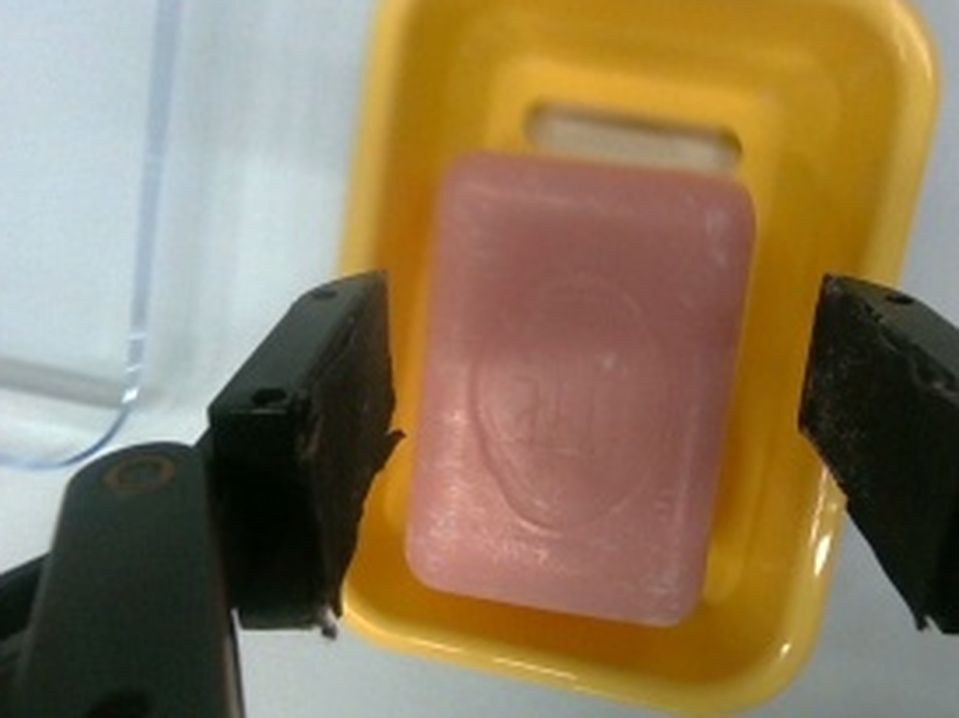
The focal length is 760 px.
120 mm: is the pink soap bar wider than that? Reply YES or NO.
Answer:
NO
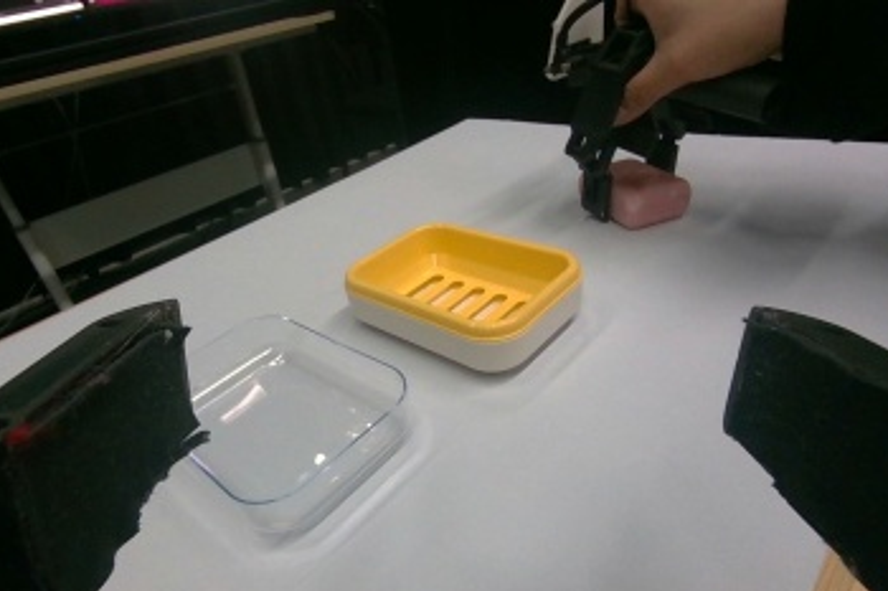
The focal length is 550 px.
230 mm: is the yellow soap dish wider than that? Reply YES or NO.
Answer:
NO
